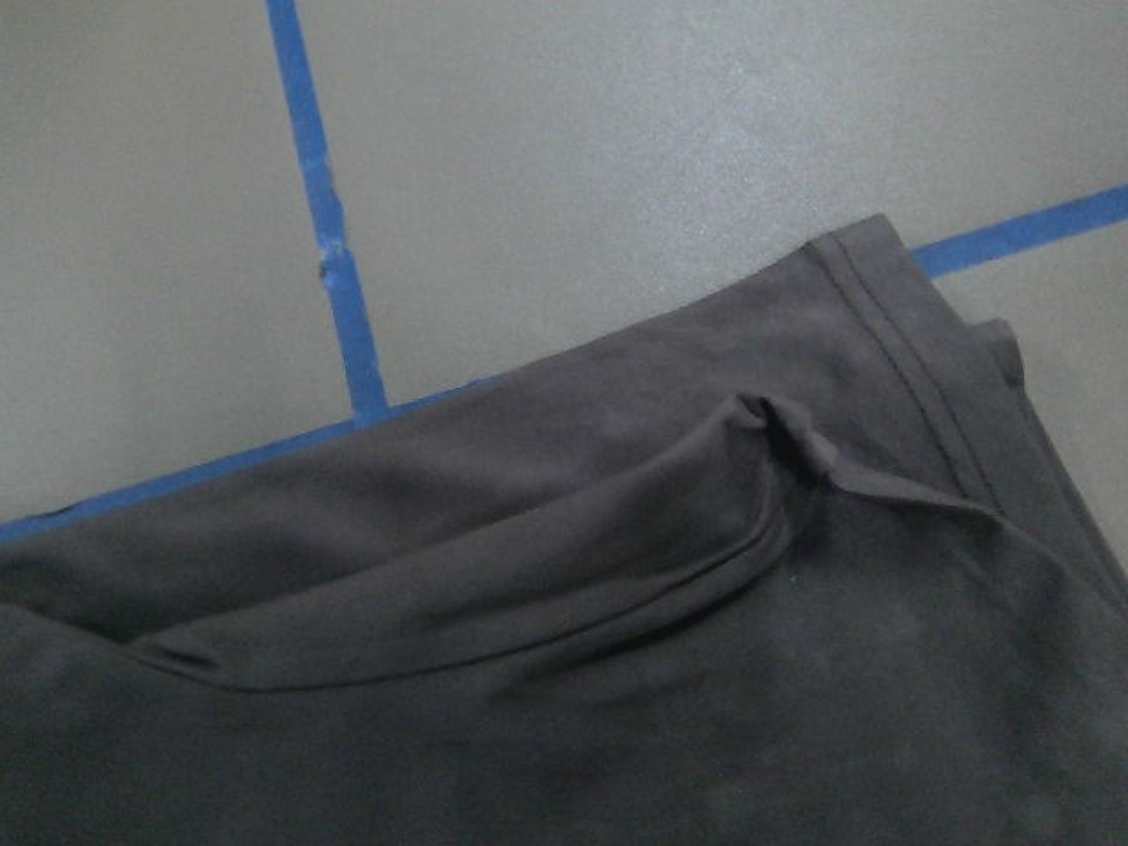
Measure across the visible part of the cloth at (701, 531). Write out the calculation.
True size ≈ 27.0 cm
Edge pixels: (57, 531), (1097, 531)
Apparent size = 1097 − 57 = 1040 px
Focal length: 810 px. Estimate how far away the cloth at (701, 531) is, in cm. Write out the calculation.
Distance = focal length × true size ÷ apparent size = 810 × 27.0 ÷ 1040 = 21.0 cm
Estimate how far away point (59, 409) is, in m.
0.239
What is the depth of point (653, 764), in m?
0.192
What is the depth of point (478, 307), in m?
0.236
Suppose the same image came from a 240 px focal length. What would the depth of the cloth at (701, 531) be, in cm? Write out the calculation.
Distance = focal length × true size ÷ apparent size = 240 × 27.0 ÷ 1040 = 6.2 cm
